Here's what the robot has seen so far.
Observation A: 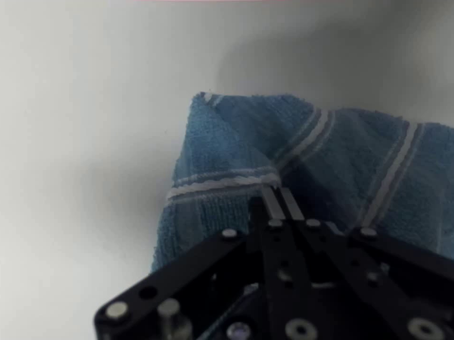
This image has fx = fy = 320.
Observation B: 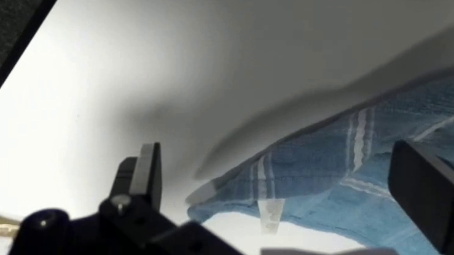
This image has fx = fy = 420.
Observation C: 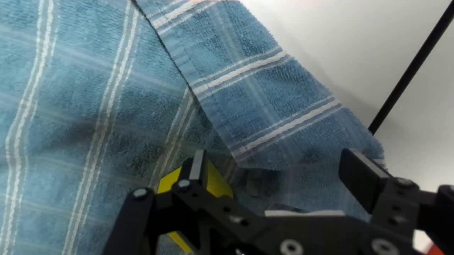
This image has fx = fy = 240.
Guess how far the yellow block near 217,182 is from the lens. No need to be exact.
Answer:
221 mm.
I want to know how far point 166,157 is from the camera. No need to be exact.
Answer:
228 mm.
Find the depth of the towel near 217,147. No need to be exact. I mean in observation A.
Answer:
171 mm.
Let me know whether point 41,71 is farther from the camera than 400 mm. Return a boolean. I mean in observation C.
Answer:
False
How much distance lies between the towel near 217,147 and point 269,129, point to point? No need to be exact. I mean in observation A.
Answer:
34 mm.
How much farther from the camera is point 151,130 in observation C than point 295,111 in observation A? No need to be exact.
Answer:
28 mm.
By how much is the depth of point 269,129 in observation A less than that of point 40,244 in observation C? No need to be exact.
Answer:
54 mm.
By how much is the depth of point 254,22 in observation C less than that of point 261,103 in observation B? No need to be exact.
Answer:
63 mm.
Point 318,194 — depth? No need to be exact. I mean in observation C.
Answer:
236 mm.
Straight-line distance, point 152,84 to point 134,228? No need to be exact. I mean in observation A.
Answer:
98 mm.
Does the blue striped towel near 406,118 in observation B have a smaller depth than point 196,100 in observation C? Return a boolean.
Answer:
False
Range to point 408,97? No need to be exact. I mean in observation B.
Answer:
250 mm.
